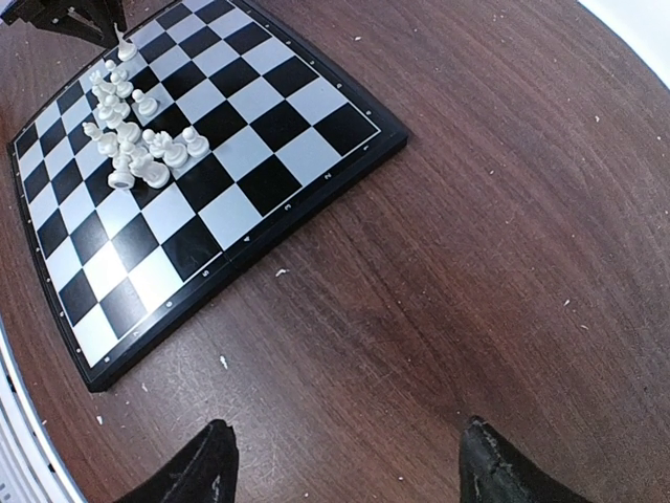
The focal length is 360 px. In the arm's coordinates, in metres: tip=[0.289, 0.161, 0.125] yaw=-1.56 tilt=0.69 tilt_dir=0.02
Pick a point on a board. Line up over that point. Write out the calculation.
Board: pixel (263, 126)
Where the gripper would land: (347, 392)
Offset right in the picture ≈ -0.054 m
Offset up in the picture ≈ 0.172 m
Picture right, in the arm's axes = (cos(yaw), sin(yaw)) = (cos(-1.56), sin(-1.56)) = (0.011, -1.000)
Picture up, in the arm's axes = (-sin(yaw), cos(yaw)) = (1.000, 0.011)
Move = offset right · picture right + offset up · picture up = -0.054 · (0.011, -1.000) + 0.172 · (1.000, 0.011) = (0.171, 0.056) m
Target = tip + move = (0.289, 0.161) + (0.171, 0.056) = (0.460, 0.217) m
Distance to move = √(0.171² + 0.056²) = 0.180 m
Lined up already (within 0.02 m)? 0.180 ≥ 0.02, so no
